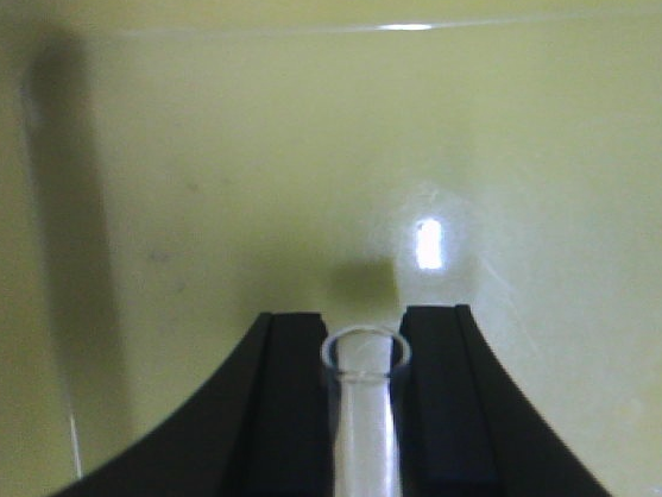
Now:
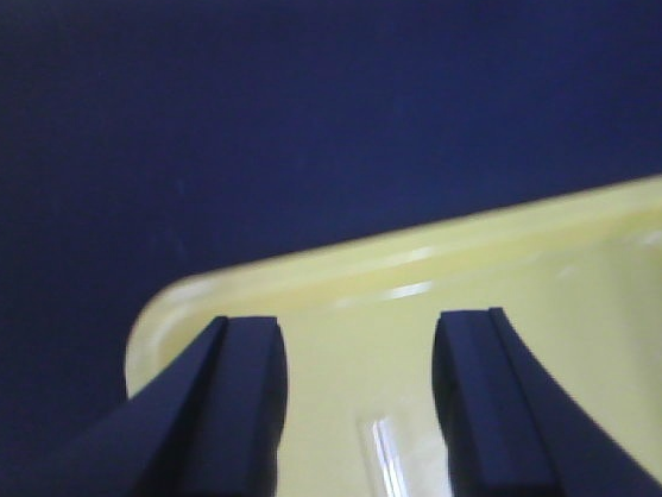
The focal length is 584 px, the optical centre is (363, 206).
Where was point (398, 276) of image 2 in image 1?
[504, 4]
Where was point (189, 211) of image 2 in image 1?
out of view
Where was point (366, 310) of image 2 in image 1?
[420, 69]
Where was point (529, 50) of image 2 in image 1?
out of view
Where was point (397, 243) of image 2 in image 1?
out of view
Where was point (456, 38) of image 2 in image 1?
out of view
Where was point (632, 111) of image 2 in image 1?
out of view
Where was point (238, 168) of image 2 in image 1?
out of view
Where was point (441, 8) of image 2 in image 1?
out of view
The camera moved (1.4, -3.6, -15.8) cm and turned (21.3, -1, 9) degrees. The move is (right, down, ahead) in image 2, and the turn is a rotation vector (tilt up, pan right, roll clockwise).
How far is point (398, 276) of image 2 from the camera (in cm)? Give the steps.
Same point in image 1: (504, 4)
Lens distortion: small
Corrected for the turn = (504, 4) rotated by (-21.3, 1, -9) degrees = (491, 209)
Disparity in x = 491 − 398 = 93 px
Pixels from centre = 491 − 363 = 128 px
Depth = (focal length × move right − pixels from centre × move ahead) ÷ disparity = (584 × 1.4 − 128 × (-15.8)) ÷ 93 = (817.6 − (-2022.4)) ÷ 93 = 2840 ÷ 93 = 30.5 cm
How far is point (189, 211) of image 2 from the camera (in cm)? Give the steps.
Same point in image 1: out of view, so can't triangulate
Estimated depth ≈ 31.2 cm
